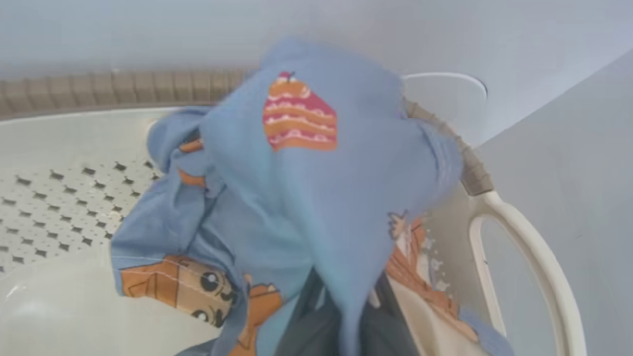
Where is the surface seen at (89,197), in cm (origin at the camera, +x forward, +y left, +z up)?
(17.8, 10.0, -0.9)

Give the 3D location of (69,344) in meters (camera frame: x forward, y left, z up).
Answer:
(0.233, 0.145, -0.098)

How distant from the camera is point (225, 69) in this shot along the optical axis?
0.451ft

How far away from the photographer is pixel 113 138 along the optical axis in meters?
0.155

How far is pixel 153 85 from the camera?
0.447 feet

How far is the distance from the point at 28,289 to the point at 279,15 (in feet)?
0.721

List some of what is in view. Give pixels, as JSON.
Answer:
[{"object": "basket", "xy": [19, 94]}, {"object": "clothes", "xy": [313, 174]}]

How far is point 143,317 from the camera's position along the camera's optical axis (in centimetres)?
24.6

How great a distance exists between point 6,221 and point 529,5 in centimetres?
22.2

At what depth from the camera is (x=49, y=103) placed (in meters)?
0.132

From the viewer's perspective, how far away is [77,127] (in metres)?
0.145

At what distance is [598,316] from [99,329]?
1.363ft

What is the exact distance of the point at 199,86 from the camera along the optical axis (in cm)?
14.2

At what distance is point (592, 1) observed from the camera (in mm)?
127

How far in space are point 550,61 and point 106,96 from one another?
0.610ft

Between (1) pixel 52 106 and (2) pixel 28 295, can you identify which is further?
(2) pixel 28 295

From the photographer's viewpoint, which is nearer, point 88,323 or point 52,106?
point 52,106
